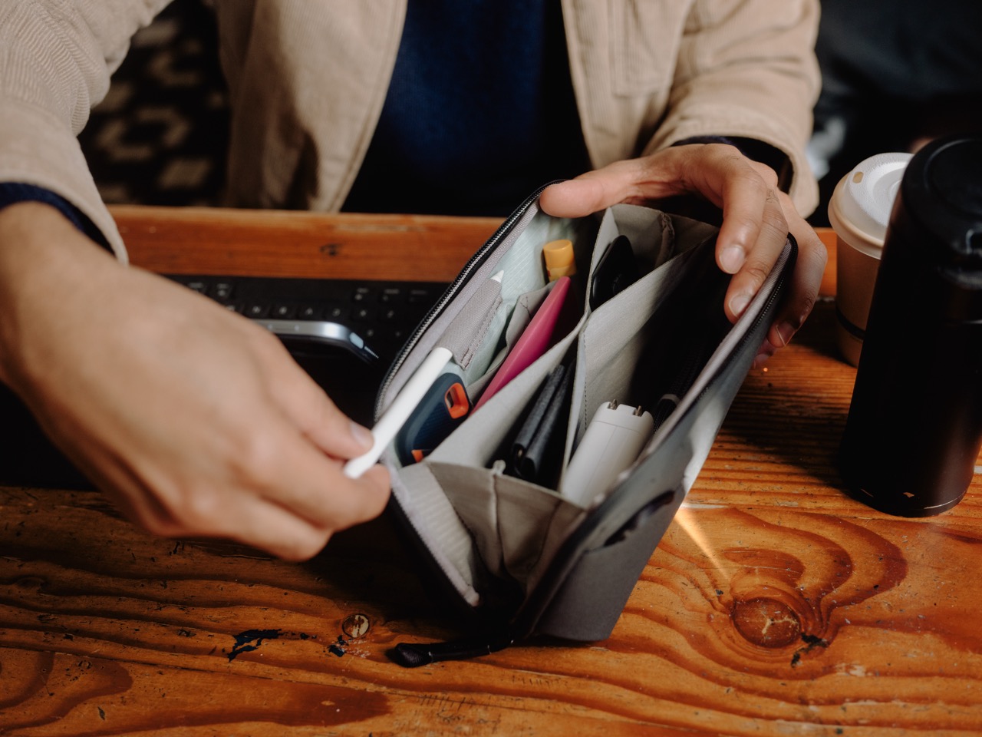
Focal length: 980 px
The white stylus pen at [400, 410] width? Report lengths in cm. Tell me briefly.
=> Something like 1.0 cm.
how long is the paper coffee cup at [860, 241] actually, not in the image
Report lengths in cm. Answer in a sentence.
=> I'd say 10.7 cm.
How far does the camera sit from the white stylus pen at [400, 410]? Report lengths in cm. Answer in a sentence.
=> I'd say 43.0 cm.
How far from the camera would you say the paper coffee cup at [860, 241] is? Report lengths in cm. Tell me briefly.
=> 50.7 cm or so.
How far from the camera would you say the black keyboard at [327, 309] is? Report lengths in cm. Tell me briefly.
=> About 62.2 cm.
